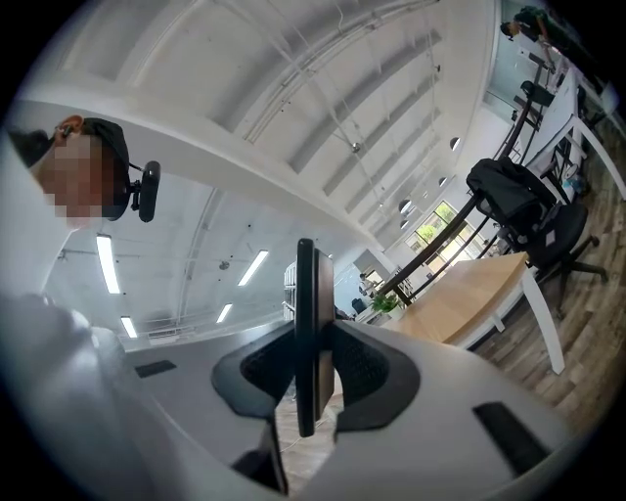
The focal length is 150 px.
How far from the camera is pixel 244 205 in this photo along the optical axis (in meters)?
2.751

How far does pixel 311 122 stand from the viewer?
218.2 cm

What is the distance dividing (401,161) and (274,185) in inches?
219.57

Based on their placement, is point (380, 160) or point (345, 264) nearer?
point (380, 160)

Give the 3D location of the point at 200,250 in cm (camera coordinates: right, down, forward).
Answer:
(-228.9, 6.1, 249.8)

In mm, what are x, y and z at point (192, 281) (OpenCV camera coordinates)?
(-2989, 812, 2932)

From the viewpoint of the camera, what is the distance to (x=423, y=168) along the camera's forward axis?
5.518 m

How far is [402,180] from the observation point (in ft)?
17.450

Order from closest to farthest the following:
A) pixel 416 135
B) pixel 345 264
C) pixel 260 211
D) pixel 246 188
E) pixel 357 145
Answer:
pixel 246 188, pixel 357 145, pixel 260 211, pixel 416 135, pixel 345 264

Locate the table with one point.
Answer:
(460,304)

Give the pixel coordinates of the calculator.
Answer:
(305, 334)

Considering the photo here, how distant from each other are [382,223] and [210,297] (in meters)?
8.119

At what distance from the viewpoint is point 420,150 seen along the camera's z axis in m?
4.588

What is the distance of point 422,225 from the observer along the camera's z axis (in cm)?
684.6

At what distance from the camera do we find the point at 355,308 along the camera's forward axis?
5922 mm

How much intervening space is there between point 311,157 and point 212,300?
518.8 centimetres

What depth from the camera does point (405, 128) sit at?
3501 millimetres

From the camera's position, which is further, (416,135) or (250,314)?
(250,314)

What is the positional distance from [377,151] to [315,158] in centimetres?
218.9
